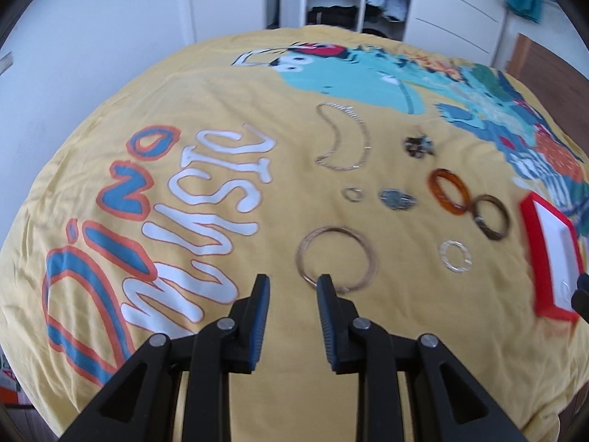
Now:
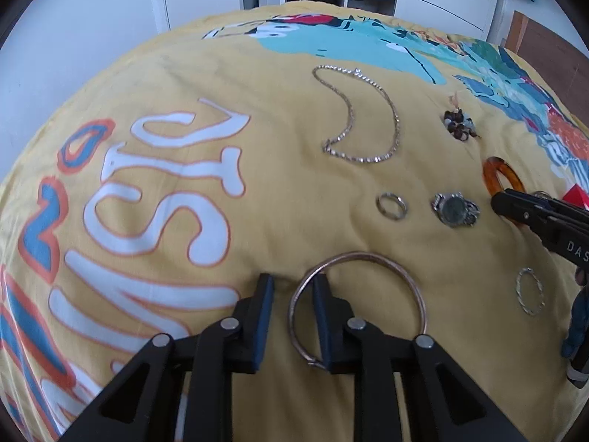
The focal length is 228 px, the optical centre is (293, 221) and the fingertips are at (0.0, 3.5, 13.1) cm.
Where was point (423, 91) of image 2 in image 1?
[396, 122]
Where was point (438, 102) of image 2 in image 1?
[406, 130]
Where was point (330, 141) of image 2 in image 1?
[321, 157]
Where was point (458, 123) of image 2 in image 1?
[417, 145]
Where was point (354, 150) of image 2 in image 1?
[336, 163]
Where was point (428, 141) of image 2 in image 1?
[386, 158]
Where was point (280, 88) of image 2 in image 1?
[295, 119]
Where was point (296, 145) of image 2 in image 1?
[301, 159]
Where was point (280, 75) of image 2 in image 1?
[294, 109]
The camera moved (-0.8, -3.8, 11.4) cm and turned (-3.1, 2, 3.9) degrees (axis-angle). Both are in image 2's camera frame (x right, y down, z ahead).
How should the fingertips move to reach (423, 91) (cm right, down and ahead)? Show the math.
Same point in image 1: (396, 122)
Lens distortion: too large to triangulate
Depth by eye ≈ 20.7 cm
Right of the camera ≈ 15.5 cm
Down from the camera ≈ -15.4 cm
From the fingertips = (right, down, depth) - fingertips = (15.5, -15.4, 20.7) - (0.0, 3.5, 13.1) = (15.5, -18.9, 7.6) cm
If I closed now, would that point be between the fingertips? no
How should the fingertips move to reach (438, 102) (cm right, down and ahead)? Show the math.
Same point in image 1: (406, 130)
Lens distortion: too large to triangulate
Depth by eye ≈ 19.9 cm
Right of the camera ≈ 16.9 cm
Down from the camera ≈ -13.9 cm
From the fingertips = (right, down, depth) - fingertips = (16.9, -13.9, 19.9) - (0.0, 3.5, 13.1) = (16.9, -17.4, 6.8) cm
If I closed now, would that point be between the fingertips? no
